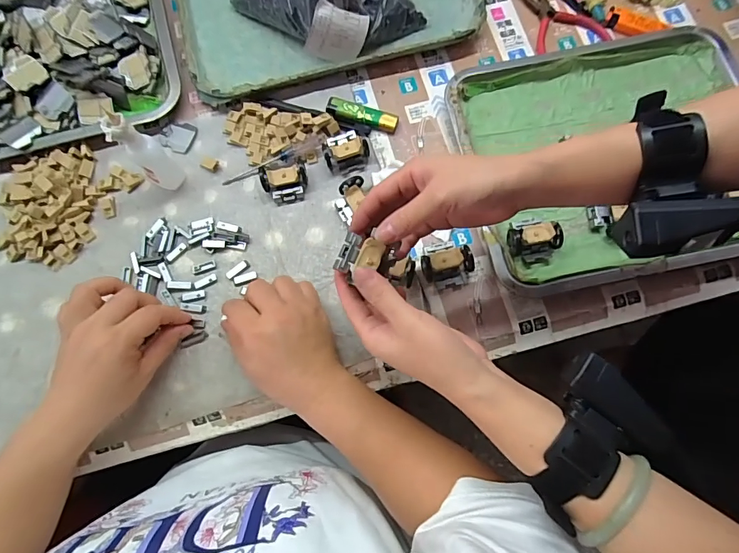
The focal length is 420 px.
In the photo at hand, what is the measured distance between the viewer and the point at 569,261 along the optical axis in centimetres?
42.5

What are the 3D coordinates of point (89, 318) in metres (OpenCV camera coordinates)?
(-0.238, 0.035, 0.361)

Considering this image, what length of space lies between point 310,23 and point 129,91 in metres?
0.225

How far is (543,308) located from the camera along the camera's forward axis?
16.37 inches

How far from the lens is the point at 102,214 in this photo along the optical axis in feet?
1.505

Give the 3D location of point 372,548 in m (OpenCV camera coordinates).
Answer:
(0.002, 0.153, 0.238)

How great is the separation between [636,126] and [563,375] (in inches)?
17.19

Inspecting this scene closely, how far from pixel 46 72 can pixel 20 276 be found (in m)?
0.227

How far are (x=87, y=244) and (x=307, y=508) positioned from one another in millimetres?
366

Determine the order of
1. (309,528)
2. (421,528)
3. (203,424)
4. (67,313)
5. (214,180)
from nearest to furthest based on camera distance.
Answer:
(309,528), (421,528), (67,313), (203,424), (214,180)

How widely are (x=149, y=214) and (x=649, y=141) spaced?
45.6 cm

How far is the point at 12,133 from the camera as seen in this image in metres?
0.461

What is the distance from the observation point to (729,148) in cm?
26.2

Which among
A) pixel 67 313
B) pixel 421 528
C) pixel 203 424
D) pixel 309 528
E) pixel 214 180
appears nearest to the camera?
pixel 309 528

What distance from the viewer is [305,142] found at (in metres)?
0.452

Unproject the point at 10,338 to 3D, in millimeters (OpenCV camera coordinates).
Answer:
(-366, 64, 434)

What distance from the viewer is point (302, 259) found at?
1.439ft

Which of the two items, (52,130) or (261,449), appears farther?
(52,130)

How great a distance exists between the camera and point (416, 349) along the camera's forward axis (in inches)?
11.05

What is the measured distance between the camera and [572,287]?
404 mm

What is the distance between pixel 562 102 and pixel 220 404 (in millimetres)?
485

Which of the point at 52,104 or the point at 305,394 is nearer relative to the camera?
the point at 305,394

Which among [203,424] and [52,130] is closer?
[203,424]
